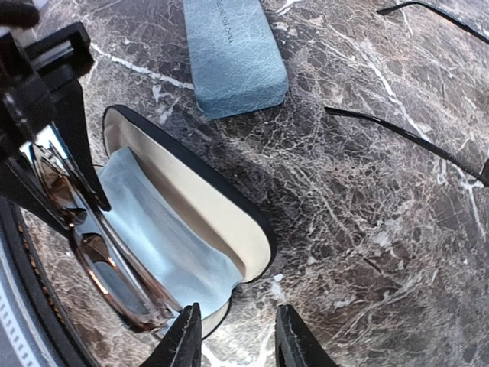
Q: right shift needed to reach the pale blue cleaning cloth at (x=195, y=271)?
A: No
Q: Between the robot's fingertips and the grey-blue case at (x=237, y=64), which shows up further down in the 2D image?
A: The robot's fingertips
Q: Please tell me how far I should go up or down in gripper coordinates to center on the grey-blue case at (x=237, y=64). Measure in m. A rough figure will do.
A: 0.09 m up
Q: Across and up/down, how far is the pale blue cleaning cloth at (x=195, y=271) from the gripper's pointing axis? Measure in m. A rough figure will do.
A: 0.03 m left, 0.03 m down
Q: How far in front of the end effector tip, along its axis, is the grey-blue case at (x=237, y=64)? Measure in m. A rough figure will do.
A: 0.13 m
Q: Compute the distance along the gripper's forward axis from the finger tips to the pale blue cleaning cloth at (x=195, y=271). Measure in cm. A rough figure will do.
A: 6 cm
